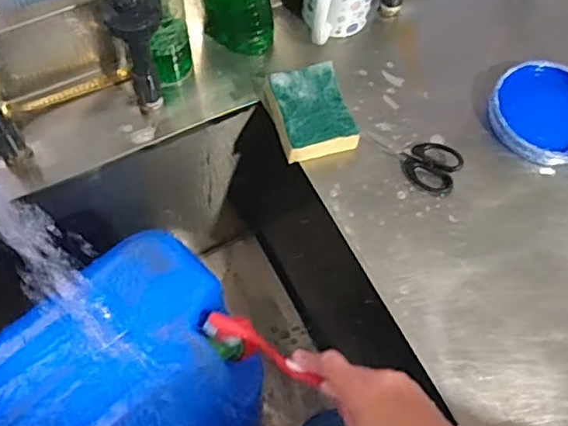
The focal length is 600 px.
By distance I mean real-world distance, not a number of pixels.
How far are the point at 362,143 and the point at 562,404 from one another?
306mm

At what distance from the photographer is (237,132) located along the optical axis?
69.0cm

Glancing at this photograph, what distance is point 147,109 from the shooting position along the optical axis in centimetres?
66.3

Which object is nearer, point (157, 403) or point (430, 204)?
point (157, 403)

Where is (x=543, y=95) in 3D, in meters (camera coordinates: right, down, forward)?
(0.284, -0.129, 0.662)

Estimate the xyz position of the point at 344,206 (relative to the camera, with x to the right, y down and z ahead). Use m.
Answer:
(0.061, -0.007, 0.606)

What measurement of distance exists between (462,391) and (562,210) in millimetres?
226

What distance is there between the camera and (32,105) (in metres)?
0.62

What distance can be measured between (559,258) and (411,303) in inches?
6.53

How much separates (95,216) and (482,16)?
2.031ft

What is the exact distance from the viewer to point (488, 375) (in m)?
0.55

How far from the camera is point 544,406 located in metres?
0.55

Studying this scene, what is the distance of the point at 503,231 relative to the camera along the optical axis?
0.62 meters

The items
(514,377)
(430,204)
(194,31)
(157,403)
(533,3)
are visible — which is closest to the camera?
(157,403)

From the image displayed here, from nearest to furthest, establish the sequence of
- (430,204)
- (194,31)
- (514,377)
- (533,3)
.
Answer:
1. (514,377)
2. (430,204)
3. (194,31)
4. (533,3)

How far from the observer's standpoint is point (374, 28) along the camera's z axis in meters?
0.74

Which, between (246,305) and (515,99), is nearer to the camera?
(515,99)

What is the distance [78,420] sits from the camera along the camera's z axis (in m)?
0.45

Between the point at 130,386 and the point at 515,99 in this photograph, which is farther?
the point at 515,99

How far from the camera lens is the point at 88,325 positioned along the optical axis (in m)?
0.48

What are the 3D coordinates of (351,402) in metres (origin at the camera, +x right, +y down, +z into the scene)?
(0.051, 0.145, 0.473)

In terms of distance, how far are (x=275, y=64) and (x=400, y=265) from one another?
11.55 inches

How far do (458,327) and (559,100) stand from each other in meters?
0.28
